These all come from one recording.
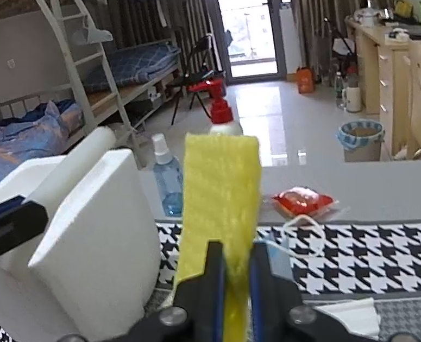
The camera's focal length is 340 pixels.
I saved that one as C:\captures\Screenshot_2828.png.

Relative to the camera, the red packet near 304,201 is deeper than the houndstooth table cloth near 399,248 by 9 centimeters.
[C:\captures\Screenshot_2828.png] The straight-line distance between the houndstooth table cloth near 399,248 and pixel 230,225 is 33 centimeters.
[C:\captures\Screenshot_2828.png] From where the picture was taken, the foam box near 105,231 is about 29 centimeters away.
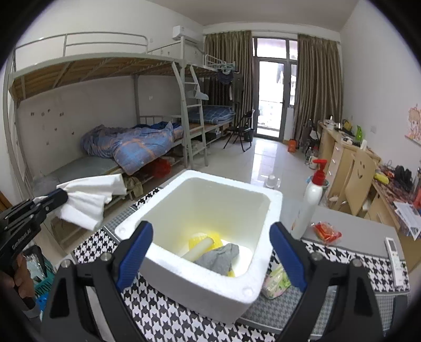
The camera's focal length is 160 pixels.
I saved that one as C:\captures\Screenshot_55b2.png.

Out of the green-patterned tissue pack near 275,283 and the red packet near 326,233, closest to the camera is the green-patterned tissue pack.
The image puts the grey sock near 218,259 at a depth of 24 centimeters.
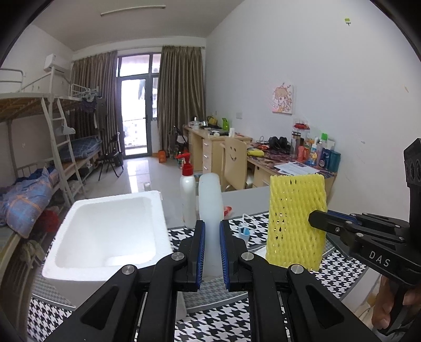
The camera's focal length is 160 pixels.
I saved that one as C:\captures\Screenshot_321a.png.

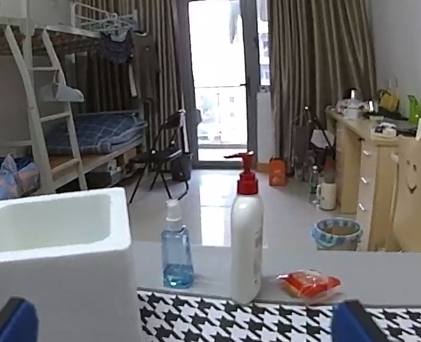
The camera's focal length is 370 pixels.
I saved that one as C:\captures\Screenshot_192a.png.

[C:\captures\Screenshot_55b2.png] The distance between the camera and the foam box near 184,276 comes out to 12 centimeters.
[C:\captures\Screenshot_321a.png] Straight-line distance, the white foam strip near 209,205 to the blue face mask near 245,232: 19 centimeters.
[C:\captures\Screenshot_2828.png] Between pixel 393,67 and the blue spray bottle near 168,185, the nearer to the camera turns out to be the blue spray bottle near 168,185.
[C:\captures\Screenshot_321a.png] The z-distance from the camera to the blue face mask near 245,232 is 29 centimeters.
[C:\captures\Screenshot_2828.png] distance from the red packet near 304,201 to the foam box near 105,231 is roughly 27 centimeters
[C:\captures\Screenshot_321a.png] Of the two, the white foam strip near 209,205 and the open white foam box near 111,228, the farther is the open white foam box.
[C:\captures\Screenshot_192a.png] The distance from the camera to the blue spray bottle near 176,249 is 50 centimeters.
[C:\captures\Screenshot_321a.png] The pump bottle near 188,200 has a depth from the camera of 39 centimeters.
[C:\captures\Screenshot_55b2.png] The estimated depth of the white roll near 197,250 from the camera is 28 centimeters.
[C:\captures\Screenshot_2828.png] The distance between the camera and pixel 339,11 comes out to 319 centimeters.
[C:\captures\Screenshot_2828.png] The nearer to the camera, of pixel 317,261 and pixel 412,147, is pixel 317,261.
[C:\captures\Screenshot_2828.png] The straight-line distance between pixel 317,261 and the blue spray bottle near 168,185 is 24 centimeters.
